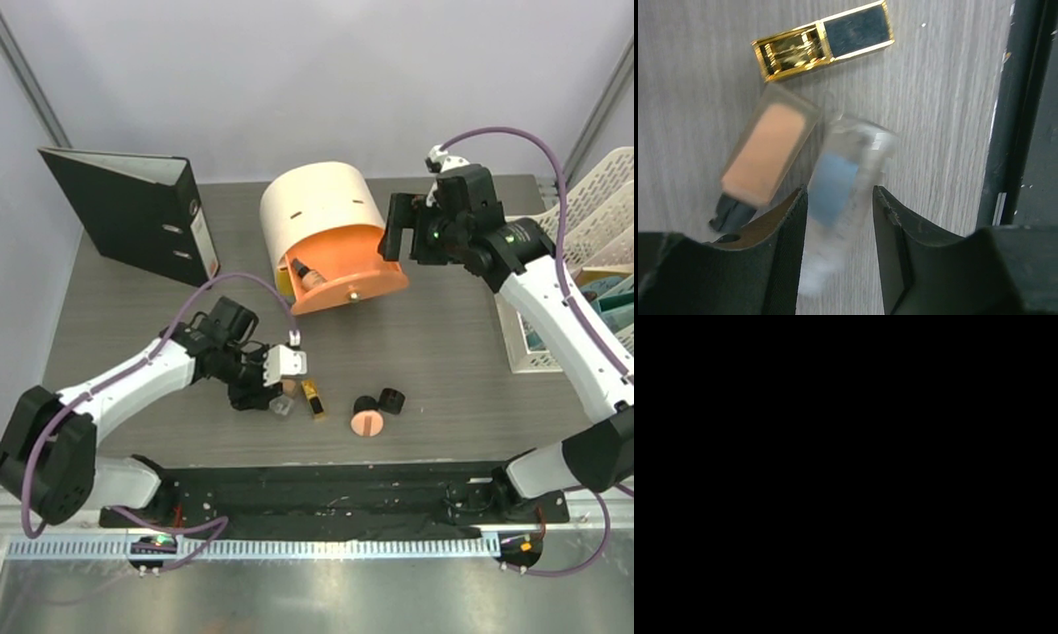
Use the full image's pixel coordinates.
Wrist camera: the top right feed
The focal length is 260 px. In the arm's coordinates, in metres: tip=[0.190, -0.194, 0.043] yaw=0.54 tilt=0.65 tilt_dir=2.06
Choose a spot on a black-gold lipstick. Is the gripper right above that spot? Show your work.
Black-gold lipstick: pixel (823, 40)
Spot straight below the gripper: (841, 174)
Error right in the image ≈ -0.010 m
Error up in the image ≈ 0.082 m
Image right, in the arm's axes = (cos(yaw), sin(yaw)) = (cos(0.54), sin(0.54)) = (0.858, 0.514)
Image up, in the arm's axes = (-sin(yaw), cos(yaw)) = (-0.514, 0.858)
Move = error right × image right + error up × image up = -0.010 × (0.858, 0.514) + 0.082 × (-0.514, 0.858) = (-0.051, 0.065) m
Goal = tip + move = (0.190, -0.194) + (-0.051, 0.065) = (0.139, -0.129) m
Distance to move = √((-0.051)² + 0.065²) = 0.083 m
Lined up (within 0.02 m)? 0.083 ≥ 0.02, so no
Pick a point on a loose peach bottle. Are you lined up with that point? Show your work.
Loose peach bottle: pixel (770, 149)
Spot straight below the gripper: (841, 174)
Error right in the image ≈ -0.040 m
Error up in the image ≈ 0.024 m
Image right, in the arm's axes = (cos(yaw), sin(yaw)) = (cos(0.54), sin(0.54)) = (0.858, 0.514)
Image up, in the arm's axes = (-sin(yaw), cos(yaw)) = (-0.514, 0.858)
Move = error right × image right + error up × image up = -0.040 × (0.858, 0.514) + 0.024 × (-0.514, 0.858) = (-0.047, 0.000) m
Goal = tip + move = (0.190, -0.194) + (-0.047, 0.000) = (0.143, -0.194) m
Distance to move = √((-0.047)² + 0.000²) = 0.047 m
Lined up (within 0.02 m)? 0.047 ≥ 0.02, so no
